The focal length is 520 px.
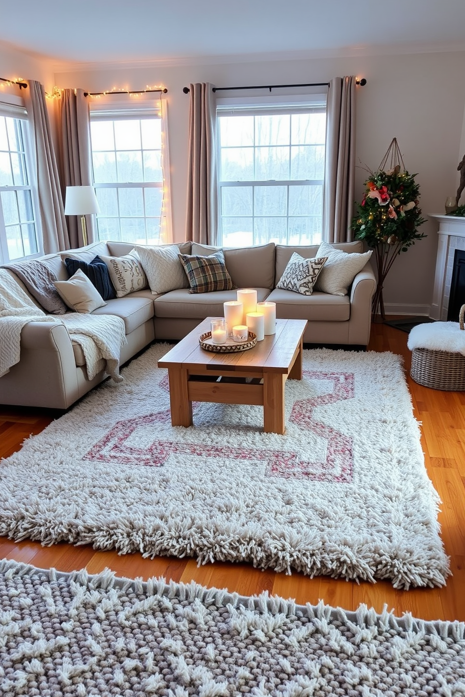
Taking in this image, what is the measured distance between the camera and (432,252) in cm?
521

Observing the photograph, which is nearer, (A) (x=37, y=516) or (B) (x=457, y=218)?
(A) (x=37, y=516)

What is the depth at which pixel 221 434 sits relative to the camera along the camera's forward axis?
2.82 m

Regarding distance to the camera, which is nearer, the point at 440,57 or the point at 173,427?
the point at 173,427

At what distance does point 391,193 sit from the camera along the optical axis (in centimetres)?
459

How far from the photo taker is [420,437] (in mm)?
2828

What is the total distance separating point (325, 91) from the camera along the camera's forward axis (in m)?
4.95

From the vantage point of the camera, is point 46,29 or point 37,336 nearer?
point 37,336

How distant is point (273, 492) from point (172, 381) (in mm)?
883

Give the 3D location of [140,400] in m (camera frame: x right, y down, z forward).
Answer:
(-0.58, 0.33, 3.30)

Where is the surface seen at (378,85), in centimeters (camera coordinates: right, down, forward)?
(135, -245, 488)

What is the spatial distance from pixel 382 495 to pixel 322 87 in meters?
4.12

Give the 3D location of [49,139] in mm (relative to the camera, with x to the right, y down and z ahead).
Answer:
(-1799, -2045, 5138)

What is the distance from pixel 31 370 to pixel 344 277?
255 centimetres

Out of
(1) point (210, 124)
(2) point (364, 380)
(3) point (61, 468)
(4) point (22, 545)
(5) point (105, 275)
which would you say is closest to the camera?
(4) point (22, 545)

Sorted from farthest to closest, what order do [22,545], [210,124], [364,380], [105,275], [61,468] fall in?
[210,124] → [105,275] → [364,380] → [61,468] → [22,545]

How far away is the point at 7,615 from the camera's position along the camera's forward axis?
65.9 inches

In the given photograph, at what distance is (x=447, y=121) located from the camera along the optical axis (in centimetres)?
488

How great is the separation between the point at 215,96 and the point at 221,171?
70 cm

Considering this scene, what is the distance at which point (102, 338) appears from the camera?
3331mm

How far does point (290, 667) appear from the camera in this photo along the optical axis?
148 cm

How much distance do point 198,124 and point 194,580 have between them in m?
4.45

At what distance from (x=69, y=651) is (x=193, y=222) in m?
4.35
